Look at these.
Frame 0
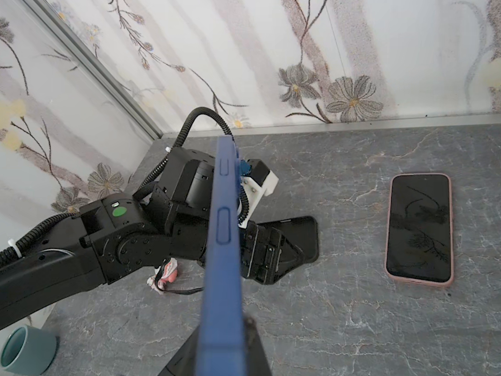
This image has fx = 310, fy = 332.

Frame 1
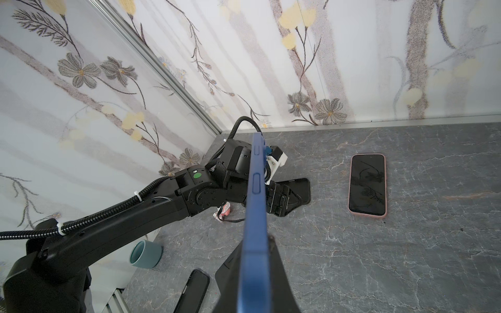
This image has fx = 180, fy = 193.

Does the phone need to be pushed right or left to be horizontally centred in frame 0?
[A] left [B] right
A
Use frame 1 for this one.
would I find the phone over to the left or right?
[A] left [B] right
B
